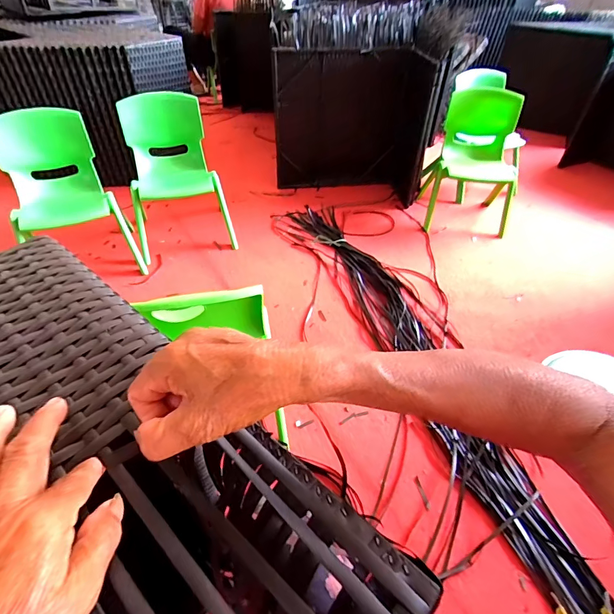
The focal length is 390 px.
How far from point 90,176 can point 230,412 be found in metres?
1.475

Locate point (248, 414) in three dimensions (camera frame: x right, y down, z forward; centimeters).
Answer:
(-3.3, 6.0, 21.7)

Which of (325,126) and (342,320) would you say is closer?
(342,320)

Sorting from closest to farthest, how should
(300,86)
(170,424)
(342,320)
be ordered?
(170,424)
(342,320)
(300,86)

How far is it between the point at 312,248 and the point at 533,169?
1668 millimetres

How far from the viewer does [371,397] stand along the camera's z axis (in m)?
0.235

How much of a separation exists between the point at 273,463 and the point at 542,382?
0.179 m

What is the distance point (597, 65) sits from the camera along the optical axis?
5.352 ft

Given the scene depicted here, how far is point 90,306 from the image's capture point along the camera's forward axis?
0.345m

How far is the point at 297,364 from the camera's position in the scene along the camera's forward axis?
0.220m

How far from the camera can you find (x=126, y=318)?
1.105 feet

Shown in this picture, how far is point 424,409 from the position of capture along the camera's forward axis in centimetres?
24.2

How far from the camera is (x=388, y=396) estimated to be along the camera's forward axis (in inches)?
9.24

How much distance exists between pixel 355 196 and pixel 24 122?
1.321 m

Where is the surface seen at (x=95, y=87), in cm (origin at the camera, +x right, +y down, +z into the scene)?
(-91.6, -95.3, 169.0)

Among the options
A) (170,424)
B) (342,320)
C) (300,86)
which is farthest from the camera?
(300,86)

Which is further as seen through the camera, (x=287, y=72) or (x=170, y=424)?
(x=287, y=72)

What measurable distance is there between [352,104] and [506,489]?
5.428 ft

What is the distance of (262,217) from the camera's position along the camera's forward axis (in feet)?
5.782

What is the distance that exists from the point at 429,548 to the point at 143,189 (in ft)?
4.646

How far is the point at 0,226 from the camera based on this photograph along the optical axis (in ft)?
5.489

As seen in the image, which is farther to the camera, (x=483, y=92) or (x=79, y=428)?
(x=483, y=92)

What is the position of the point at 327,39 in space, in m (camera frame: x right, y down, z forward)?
(0.082, -1.078, 1.571)
